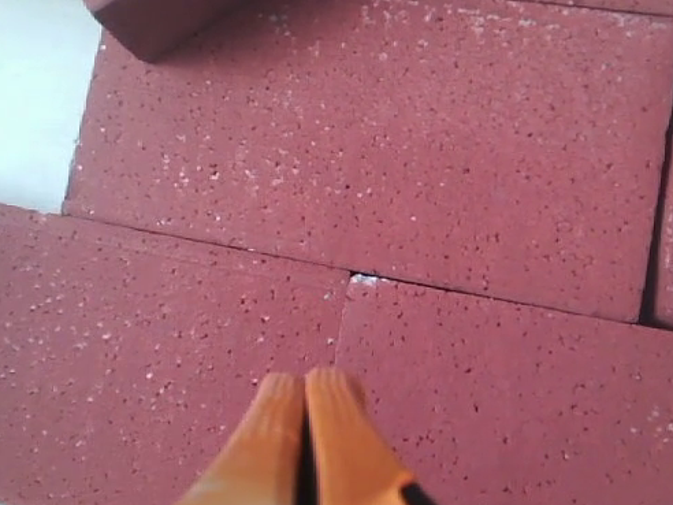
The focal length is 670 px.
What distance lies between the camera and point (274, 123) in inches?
11.09

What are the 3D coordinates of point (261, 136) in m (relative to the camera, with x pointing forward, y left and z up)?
(0.282, 0.031, 0.049)

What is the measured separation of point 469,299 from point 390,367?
4.0cm

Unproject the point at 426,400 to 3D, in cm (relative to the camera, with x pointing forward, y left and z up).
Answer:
(26.1, -3.4, -5.6)

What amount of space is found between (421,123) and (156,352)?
14.4 centimetres

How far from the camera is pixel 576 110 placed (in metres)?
0.27

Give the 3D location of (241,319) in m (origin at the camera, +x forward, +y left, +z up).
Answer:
(0.275, 0.039, -0.027)

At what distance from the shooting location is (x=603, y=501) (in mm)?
249

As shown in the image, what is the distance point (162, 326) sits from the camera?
279 millimetres

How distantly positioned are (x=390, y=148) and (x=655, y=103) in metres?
0.10

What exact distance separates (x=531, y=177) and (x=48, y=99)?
0.819 ft

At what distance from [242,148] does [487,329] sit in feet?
0.41

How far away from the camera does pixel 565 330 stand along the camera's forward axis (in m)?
0.26

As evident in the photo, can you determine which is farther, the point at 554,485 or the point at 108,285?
the point at 108,285

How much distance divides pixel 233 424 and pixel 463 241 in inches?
4.61

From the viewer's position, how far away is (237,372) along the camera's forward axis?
27.3 cm

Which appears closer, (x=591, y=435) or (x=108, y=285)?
(x=591, y=435)

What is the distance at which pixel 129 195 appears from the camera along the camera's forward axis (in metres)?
0.29

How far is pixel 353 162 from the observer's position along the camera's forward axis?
0.903 ft

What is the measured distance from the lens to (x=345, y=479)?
0.269 ft
